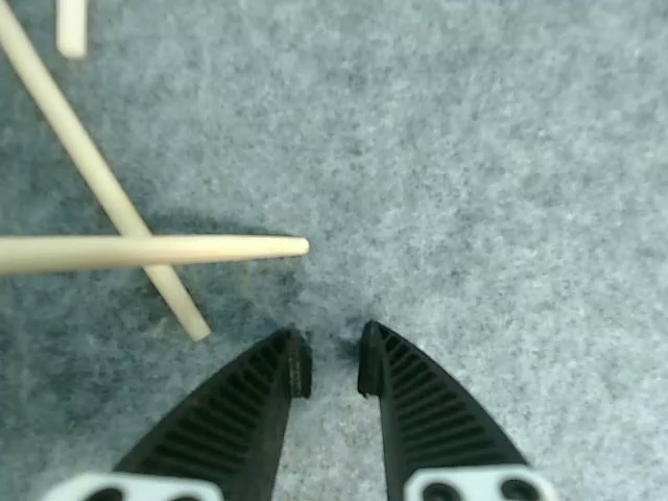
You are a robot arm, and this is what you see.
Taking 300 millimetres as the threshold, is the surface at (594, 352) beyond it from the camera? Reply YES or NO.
NO.

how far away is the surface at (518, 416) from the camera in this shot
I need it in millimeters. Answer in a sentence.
The range from the camera to the surface at (518, 416) is 121 millimetres.

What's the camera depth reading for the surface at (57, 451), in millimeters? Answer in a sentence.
From the viewpoint of this photo, the surface at (57, 451) is 115 millimetres away.

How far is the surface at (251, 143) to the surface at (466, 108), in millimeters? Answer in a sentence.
Taking depth into account, the surface at (251, 143) and the surface at (466, 108) are 52 millimetres apart.

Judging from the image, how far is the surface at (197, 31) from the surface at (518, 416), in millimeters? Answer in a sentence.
Measured in 3D, the distance from the surface at (197, 31) to the surface at (518, 416) is 122 millimetres.

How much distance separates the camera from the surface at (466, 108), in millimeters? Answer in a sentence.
Judging by eye, the surface at (466, 108) is 113 millimetres from the camera.

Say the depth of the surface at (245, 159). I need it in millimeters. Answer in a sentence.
Measured from the camera, the surface at (245, 159) is 112 millimetres away.

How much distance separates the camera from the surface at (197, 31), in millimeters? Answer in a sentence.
From where the picture was taken, the surface at (197, 31) is about 108 millimetres away.

